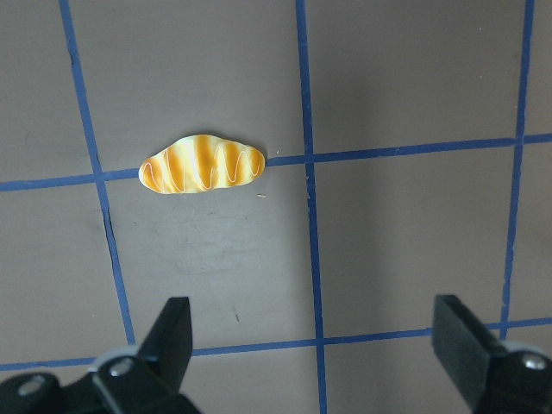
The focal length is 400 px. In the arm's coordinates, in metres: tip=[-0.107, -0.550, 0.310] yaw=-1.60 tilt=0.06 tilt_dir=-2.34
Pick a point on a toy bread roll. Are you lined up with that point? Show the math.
Toy bread roll: pixel (200, 163)
Where the gripper would land: (287, 173)
Error right in the image ≈ -0.093 m
Error up in the image ≈ 0.018 m
Image right, in the arm's axes = (cos(yaw), sin(yaw)) = (cos(-1.60), sin(-1.60)) = (-0.029, -1.000)
Image up, in the arm's axes = (-sin(yaw), cos(yaw)) = (1.000, -0.029)
Move = error right · image right + error up · image up = -0.093 · (-0.029, -1.000) + 0.018 · (1.000, -0.029) = (0.021, 0.092) m
Goal = tip + move = (-0.107, -0.550) + (0.021, 0.092) = (-0.086, -0.458) m
Distance to move = √(0.021² + 0.092²) = 0.094 m
Lined up (within 0.02 m)? 0.094 ≥ 0.02, so no
